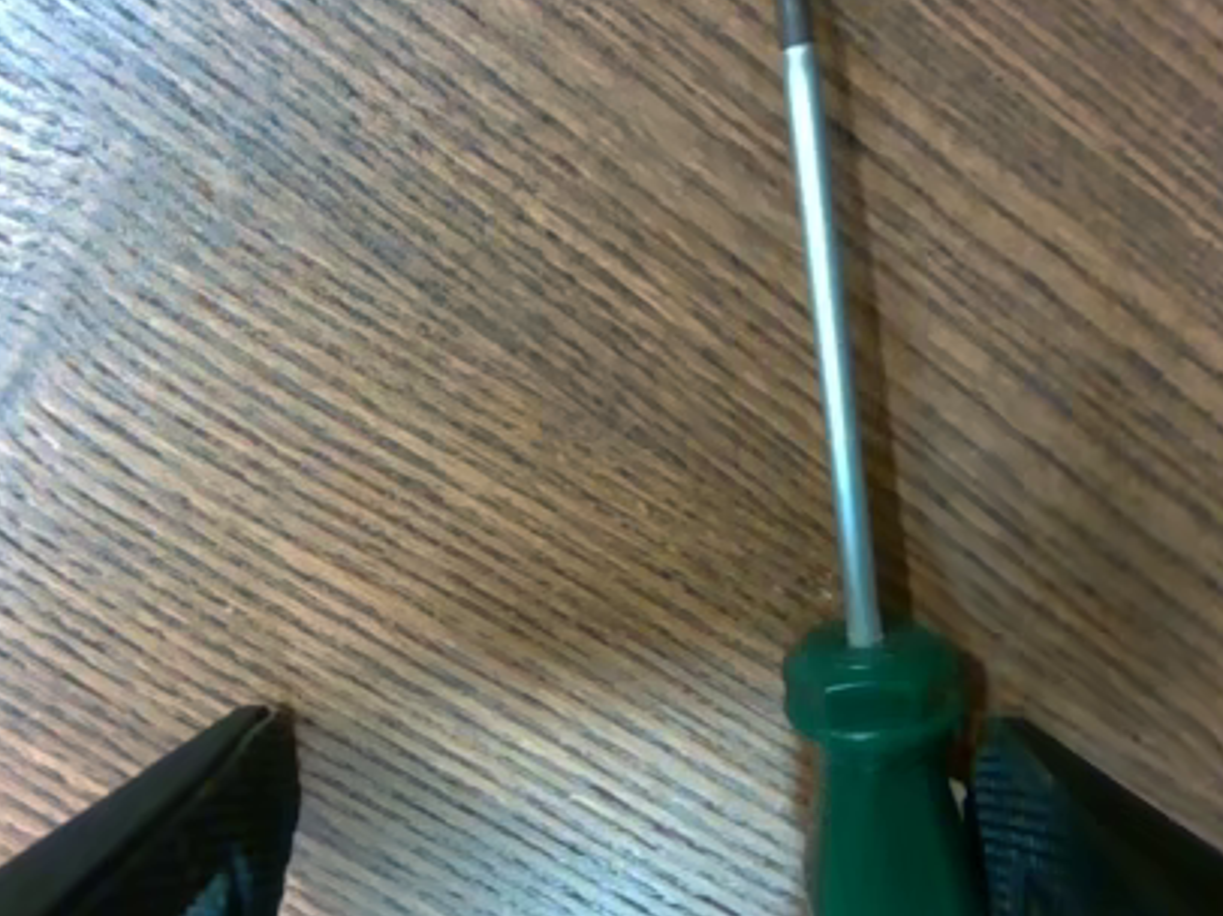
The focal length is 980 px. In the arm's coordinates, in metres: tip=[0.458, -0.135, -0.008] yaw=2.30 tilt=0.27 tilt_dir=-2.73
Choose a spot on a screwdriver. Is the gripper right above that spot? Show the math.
Screwdriver: pixel (875, 694)
Spot straight below the gripper: (623, 733)
Gap right in the picture ≈ 0.022 m
Gap up in the picture ≈ 0.008 m
Picture right, in the arm's axes = (cos(yaw), sin(yaw)) = (cos(2.30), sin(2.30)) = (-0.666, 0.746)
Picture up, in the arm's axes = (-sin(yaw), cos(yaw)) = (-0.746, -0.666)
Move = gap right · picture right + gap up · picture up = 0.022 · (-0.666, 0.746) + 0.008 · (-0.746, -0.666) = (-0.021, 0.011) m
Goal = tip + move = (0.458, -0.135) + (-0.021, 0.011) = (0.437, -0.124) m
Length of the move = √((-0.021)² + 0.011²) = 0.024 m
Lined up (within 0.02 m)? 0.024 ≥ 0.02, so no
